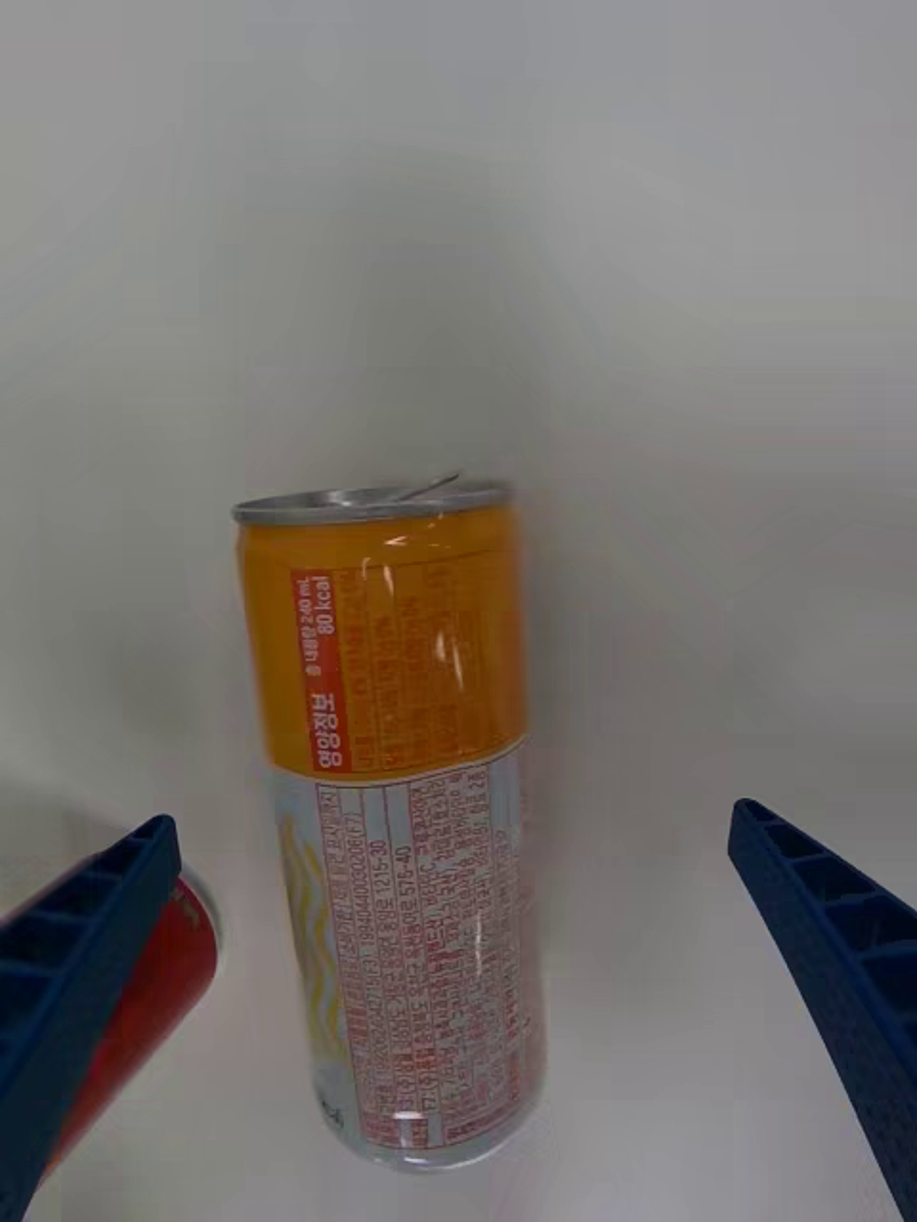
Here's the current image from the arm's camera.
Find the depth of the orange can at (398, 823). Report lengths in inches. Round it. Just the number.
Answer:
5
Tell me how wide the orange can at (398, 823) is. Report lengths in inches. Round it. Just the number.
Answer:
2
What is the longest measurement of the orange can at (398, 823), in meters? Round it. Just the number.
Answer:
0.14
